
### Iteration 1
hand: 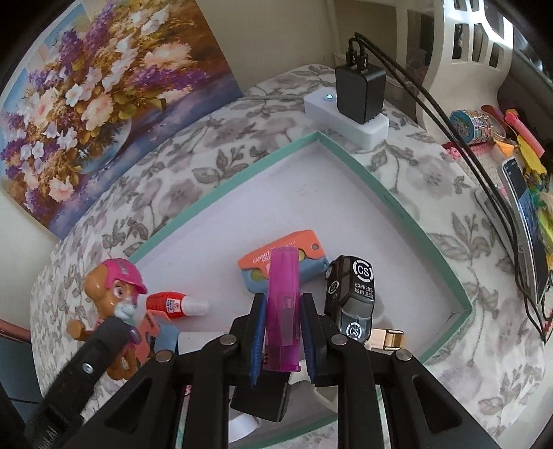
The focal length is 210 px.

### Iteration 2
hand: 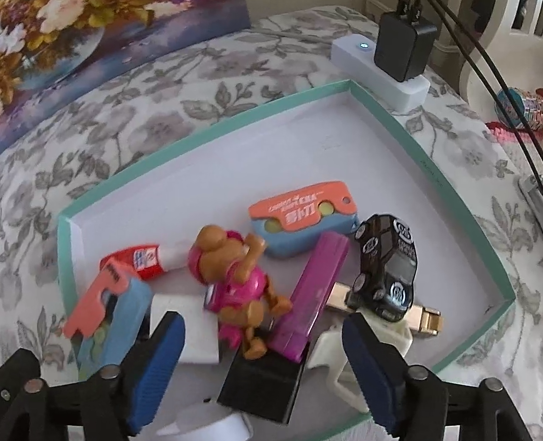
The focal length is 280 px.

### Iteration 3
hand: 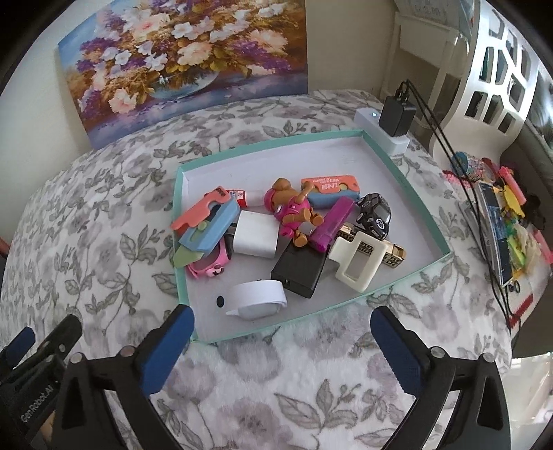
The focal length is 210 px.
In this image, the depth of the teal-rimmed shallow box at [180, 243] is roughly 19.5 cm.
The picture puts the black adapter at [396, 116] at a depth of 25.5 cm.
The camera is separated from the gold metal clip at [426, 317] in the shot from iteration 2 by 14.8 cm.
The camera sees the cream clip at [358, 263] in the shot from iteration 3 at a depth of 21.7 cm.
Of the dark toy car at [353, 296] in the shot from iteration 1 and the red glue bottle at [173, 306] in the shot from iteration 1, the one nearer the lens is the dark toy car.
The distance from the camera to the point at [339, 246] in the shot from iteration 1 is 18.4 cm.
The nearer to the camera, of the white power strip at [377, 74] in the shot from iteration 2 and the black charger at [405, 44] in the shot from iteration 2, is the black charger.
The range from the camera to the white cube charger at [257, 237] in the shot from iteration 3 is 20.3 cm.
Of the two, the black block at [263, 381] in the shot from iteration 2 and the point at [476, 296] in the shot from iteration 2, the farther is the point at [476, 296] in the shot from iteration 2.
